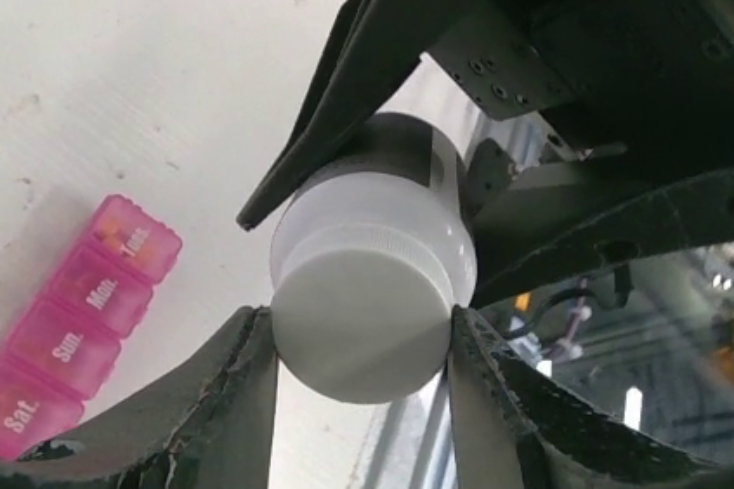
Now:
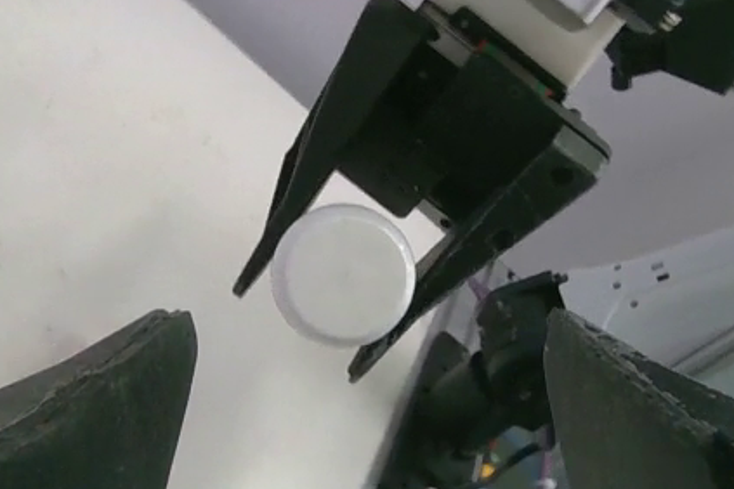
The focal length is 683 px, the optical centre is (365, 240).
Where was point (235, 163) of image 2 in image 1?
out of view
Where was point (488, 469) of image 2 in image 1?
[527, 301]
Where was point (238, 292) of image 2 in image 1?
moved
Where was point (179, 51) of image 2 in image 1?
out of view
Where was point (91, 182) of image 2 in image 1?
out of view
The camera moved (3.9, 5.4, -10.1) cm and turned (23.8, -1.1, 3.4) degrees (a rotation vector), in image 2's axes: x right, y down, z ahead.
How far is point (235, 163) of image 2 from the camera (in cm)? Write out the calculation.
In image 1: out of view, so can't triangulate
Depth by eye ≈ 59.7 cm
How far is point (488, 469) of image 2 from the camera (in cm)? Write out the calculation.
In image 1: (527, 301)
Lens distortion: small
Corrected for the turn = (527, 301) rotated by (-23.8, 1.1, -3.4) degrees = (577, 606)
Disparity in y = 606 − 469 = 137 px
Pixels from centre = 606 − 240 = 366 px
Depth = (focal length × move down − pixels from centre × move ahead) / disparity = (683 × 5.4 − 366 × (-10.1)) / 137 = (3688.2 − (-3696.6)) / 137 = 7384.8 / 137 = 53.9 cm
